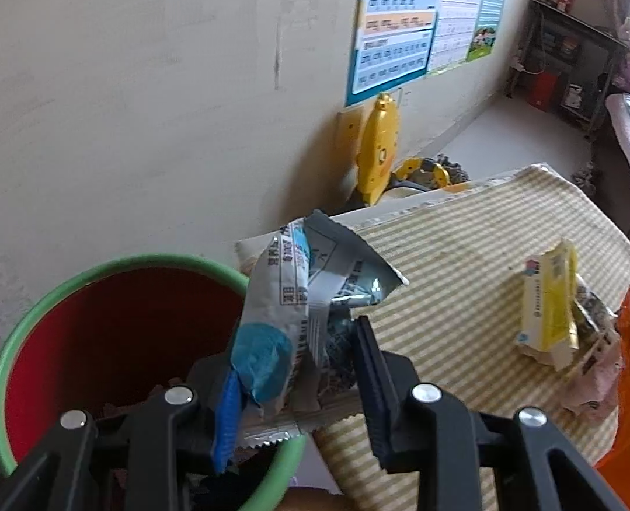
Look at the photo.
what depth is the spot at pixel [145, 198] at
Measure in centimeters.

42.2 centimeters

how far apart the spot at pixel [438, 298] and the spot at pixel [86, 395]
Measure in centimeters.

36.1 centimeters

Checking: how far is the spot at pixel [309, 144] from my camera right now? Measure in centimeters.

64.7 centimeters

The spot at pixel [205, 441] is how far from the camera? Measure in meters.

0.068 meters

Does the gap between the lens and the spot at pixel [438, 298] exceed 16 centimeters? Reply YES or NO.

YES

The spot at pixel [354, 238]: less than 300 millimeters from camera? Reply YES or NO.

YES

